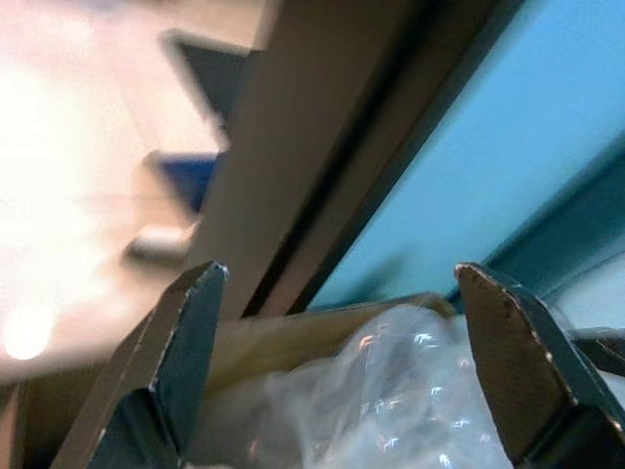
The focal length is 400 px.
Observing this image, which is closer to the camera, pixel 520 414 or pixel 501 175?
pixel 520 414

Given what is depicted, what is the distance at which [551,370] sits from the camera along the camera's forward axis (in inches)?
2.76

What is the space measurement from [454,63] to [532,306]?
0.20 m

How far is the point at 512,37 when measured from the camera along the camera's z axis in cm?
22.4

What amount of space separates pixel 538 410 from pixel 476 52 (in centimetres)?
21.7

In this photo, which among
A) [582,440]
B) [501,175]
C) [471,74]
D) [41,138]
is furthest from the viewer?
[41,138]

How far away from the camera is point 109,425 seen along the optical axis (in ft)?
0.20

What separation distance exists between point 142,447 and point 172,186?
2.953 ft

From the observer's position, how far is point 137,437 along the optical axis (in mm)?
66

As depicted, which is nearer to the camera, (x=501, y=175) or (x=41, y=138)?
(x=501, y=175)

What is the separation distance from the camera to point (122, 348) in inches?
2.87

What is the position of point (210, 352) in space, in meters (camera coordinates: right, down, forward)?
(-0.024, 0.027, 0.090)

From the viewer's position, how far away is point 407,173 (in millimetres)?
280

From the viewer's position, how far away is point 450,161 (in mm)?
288

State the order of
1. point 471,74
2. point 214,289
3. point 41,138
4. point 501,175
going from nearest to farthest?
point 214,289 < point 471,74 < point 501,175 < point 41,138

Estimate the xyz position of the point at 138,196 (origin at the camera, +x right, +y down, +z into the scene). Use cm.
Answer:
(-38.7, -7.9, 85.9)

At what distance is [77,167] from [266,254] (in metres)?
0.65

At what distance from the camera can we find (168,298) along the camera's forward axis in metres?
0.08

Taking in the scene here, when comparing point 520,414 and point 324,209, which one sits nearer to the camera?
point 520,414

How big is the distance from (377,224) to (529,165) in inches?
5.72

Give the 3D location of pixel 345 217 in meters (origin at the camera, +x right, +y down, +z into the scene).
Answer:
(0.023, -0.013, 0.318)

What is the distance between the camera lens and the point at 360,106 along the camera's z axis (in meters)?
0.30

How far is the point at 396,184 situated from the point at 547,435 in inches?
8.96
